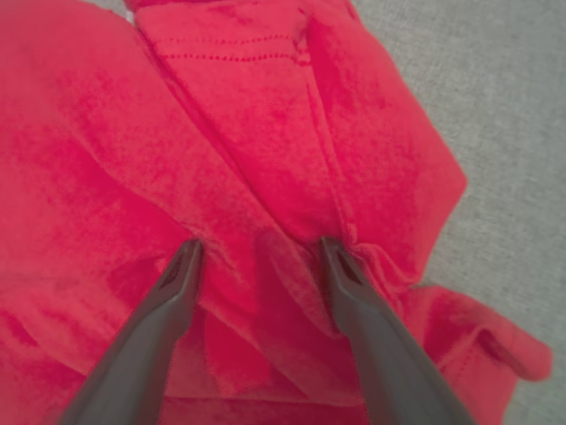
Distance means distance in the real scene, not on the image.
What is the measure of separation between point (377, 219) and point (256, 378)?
7.1 cm

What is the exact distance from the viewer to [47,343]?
0.328 ft

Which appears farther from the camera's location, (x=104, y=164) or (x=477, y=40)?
(x=477, y=40)

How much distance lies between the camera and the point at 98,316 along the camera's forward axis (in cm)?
10.2

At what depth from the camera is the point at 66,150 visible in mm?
102

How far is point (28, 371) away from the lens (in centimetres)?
10.3

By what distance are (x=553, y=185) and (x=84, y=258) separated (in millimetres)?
187

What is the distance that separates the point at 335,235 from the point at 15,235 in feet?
0.38

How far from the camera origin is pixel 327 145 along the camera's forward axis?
0.340ft

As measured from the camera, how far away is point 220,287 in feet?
0.34

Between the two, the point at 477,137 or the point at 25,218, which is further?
the point at 477,137

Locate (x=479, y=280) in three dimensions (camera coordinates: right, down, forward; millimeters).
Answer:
(74, 26, 112)

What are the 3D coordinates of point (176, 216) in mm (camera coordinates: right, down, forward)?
(-38, 1, 102)

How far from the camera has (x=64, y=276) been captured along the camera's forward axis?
102 millimetres

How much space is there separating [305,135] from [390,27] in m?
0.08

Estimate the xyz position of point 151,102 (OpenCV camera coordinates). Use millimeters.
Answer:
(-46, -39, 101)

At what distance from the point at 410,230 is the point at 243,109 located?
72mm

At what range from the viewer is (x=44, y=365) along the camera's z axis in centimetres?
10.4

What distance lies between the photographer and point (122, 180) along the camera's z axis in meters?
0.10

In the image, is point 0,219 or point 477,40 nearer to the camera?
point 0,219

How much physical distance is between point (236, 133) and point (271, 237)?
3.9 centimetres
